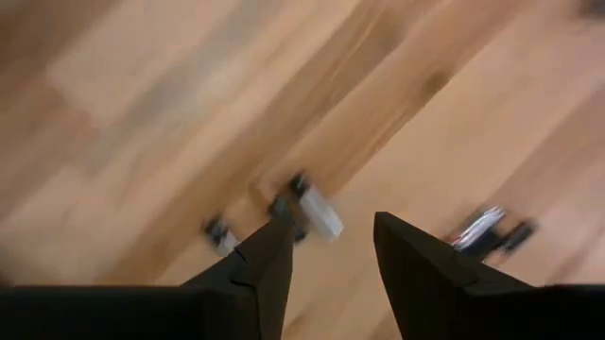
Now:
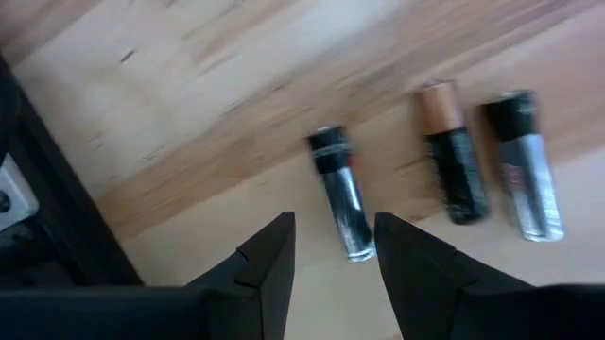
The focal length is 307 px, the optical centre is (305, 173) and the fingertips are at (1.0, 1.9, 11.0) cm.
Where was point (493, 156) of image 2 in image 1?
[299, 206]
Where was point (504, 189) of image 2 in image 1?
[309, 220]
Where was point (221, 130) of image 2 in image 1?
[150, 235]
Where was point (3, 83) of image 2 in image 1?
out of view
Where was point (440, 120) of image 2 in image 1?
[266, 197]
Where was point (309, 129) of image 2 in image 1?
[201, 222]
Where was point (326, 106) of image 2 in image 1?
[206, 205]
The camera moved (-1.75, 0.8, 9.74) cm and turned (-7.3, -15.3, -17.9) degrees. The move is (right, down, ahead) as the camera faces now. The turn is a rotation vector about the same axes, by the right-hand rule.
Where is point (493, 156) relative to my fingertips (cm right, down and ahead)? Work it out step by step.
Same point in image 1: (299, 206)
Lens distortion: small
Without the rotation = (299, 206) rotated by (7.3, 15.3, 17.9) degrees = (377, 177)
Disparity in x = 377 - 493 = -116 px
Pixels from centre = 377 - 305 = 72 px
Depth = (focal length · move right - pixels from centre · move ahead) / disparity = (307 · (-1.75) - 72 · 9.74) / (-116) = (-537.25 - 701.28) / (-116) = -1238.53 / (-116) = 10.7 cm
Right of the camera = (x - centre x) · depth / focal length = (493 - 305) · 10.7 / 307 = 6.6 cm
Down from the camera = (y - centre y) · depth / focal length = (156 - 173) · 10.7 / 307 = -0.6 cm
From the fingertips = (right, down, depth) - fingertips = (6.6, -0.6, 10.7) - (1.0, 1.9, 11.0) = (5.6, -2.5, -0.3) cm
Between the fingers? no
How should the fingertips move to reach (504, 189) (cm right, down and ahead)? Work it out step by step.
Same point in image 1: (309, 220)
Lens distortion: small
Without the rotation = (309, 220) rotated by (7.3, 15.3, 17.9) degrees = (382, 194)
Disparity in x = 382 - 504 = -122 px
Pixels from centre = 382 - 305 = 77 px
Depth = (focal length · move right - pixels from centre · move ahead) / disparity = (307 · (-1.75) - 77 · 9.74) / (-122) = (-537.25 - 749.98) / (-122) = -1287.23 / (-122) = 10.6 cm
Right of the camera = (x - centre x) · depth / focal length = (504 - 305) · 10.6 / 307 = 6.9 cm
Down from the camera = (y - centre y) · depth / focal length = (189 - 173) · 10.6 / 307 = 0.6 cm
From the fingertips = (right, down, depth) - fingertips = (6.9, 0.6, 10.6) - (1.0, 1.9, 11.0) = (5.9, -1.3, -0.4) cm
Between the fingers? no
